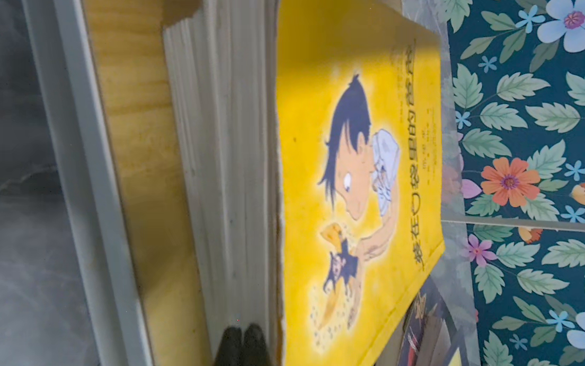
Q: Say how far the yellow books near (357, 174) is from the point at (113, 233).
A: Approximately 3.6 inches
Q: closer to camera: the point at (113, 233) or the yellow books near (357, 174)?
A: The point at (113, 233)
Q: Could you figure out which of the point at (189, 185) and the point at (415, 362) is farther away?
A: The point at (415, 362)
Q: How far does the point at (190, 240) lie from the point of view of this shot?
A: Approximately 4.6 inches
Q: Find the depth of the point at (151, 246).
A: Approximately 4.1 inches
